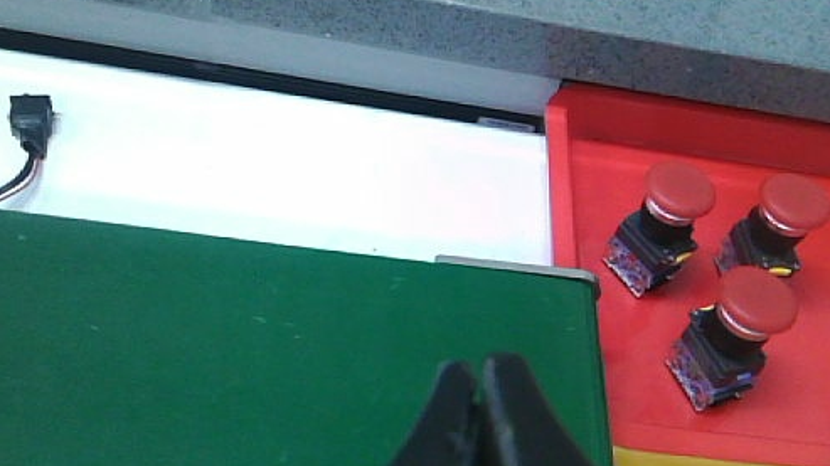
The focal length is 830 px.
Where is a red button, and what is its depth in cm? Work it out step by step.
Location: (756, 305)
Edge pixels: (720, 298), (796, 311)
Apparent size = sqrt((796 - 720)^2 + (311 - 298)^2) = 77 px
True size: about 3.5 cm
Depth = focal length * true size / apparent size = 830 * 3.5 / 77 = 37.7 cm
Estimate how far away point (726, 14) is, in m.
0.519
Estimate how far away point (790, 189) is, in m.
0.443
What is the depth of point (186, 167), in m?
0.477
